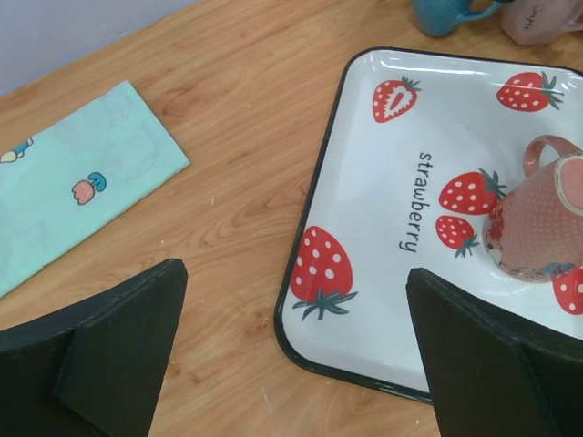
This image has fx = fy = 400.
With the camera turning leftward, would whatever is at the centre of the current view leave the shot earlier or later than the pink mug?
later

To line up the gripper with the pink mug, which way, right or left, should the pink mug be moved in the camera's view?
left

